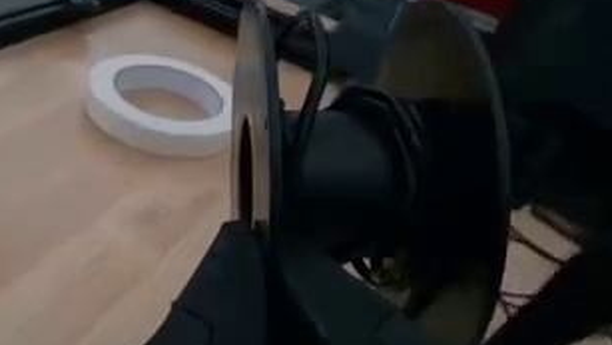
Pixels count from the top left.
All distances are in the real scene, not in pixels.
<question>What distance is there between pixel 78,310 and pixel 78,138?</question>
<answer>0.146 meters.</answer>
<question>Camera-wise, pixel 46,126 or pixel 186,10, which is closer?</question>
<answer>Pixel 46,126.</answer>
<question>Which sits closer to the camera, pixel 78,310 or pixel 288,298, in this frame?</question>
<answer>Pixel 288,298.</answer>
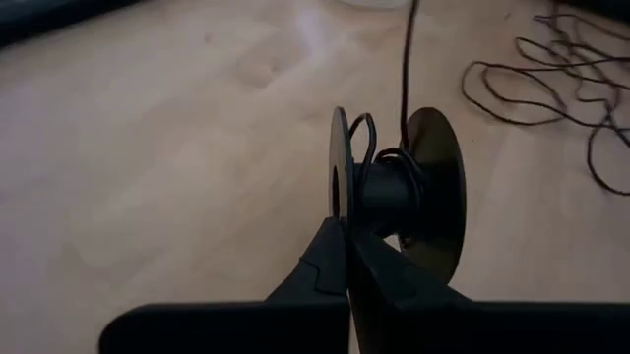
<question>What distance is there between pixel 555,265 and pixel 87,310?</question>
<answer>0.239 meters.</answer>
<question>Camera-wise, pixel 107,104 or pixel 555,265, which is closer?</question>
<answer>Pixel 555,265.</answer>
<question>Which sits closer to the camera, pixel 579,286 or pixel 176,51, in this frame?</question>
<answer>Pixel 579,286.</answer>
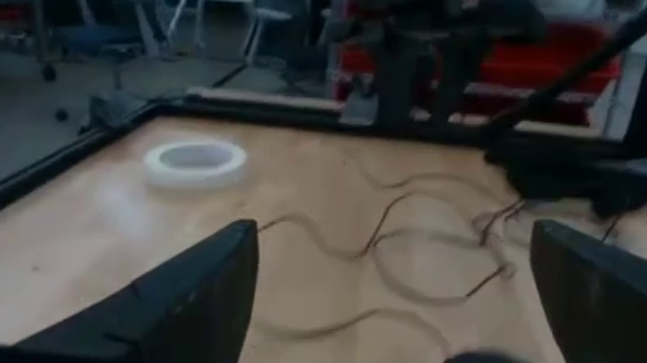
<question>What distance is there between pixel 214,217 and pixel 579,168?</question>
<answer>0.429 meters.</answer>
<question>Camera-wise, pixel 371,278 or pixel 208,154, which is closer?</question>
<answer>Pixel 371,278.</answer>
<question>Which sits closer to the camera, pixel 579,168 or pixel 604,8, in this frame?</question>
<answer>Pixel 579,168.</answer>
